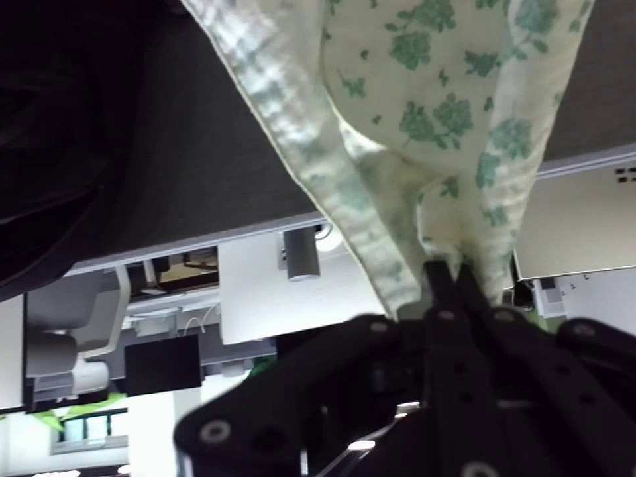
- Give an estimate of the distance between the point at [625, 116] and the gathered cloth located at [438, 87].
- About 40.8 cm.
- Find the distance between the point at [448, 57] and the point at [598, 250].
- About 71.8 cm.
- Compare the depth of the point at [325, 282] and the gathered cloth located at [438, 87]; which is closer to the camera?
- The gathered cloth located at [438, 87].
